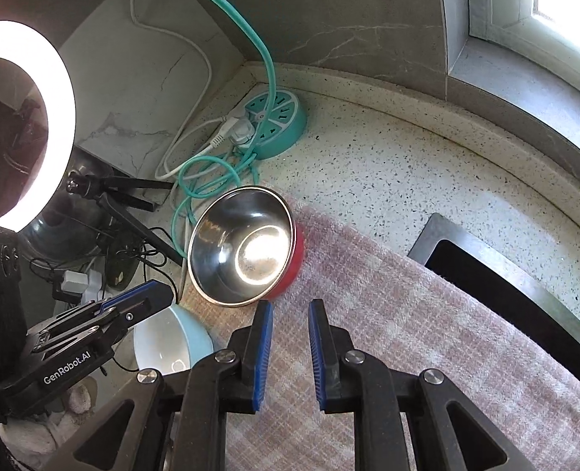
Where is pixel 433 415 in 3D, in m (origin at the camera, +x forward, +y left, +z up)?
(0.048, -0.038, -0.048)

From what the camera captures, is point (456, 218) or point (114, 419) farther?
point (456, 218)

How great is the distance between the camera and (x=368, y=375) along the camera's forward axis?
6.7 centimetres

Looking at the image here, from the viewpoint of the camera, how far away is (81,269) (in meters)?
0.465

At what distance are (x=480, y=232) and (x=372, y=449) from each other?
0.251 metres

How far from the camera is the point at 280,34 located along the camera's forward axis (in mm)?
279

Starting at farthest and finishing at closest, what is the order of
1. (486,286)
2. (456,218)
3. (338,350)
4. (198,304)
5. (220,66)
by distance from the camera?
(220,66) → (198,304) → (456,218) → (486,286) → (338,350)

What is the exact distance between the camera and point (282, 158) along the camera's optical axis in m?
0.342

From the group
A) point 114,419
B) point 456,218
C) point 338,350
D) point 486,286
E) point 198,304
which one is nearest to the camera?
point 114,419

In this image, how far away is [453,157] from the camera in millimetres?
243

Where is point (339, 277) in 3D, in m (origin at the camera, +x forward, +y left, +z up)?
(0.230, -0.045, -0.038)

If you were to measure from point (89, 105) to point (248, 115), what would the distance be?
25.0cm

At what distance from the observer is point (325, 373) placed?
0.237 feet

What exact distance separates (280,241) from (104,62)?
1.189 feet

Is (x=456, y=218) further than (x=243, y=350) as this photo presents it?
Yes

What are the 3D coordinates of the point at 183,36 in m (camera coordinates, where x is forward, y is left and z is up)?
(0.288, 0.168, 0.315)

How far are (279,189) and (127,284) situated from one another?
342 millimetres

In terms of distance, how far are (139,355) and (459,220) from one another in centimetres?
38.6

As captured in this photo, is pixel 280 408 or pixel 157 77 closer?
pixel 280 408

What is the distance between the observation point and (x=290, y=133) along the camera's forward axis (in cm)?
32.5

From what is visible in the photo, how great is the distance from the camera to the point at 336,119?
32.5cm

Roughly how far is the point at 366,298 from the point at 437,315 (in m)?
0.066

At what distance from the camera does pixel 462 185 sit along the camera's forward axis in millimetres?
232
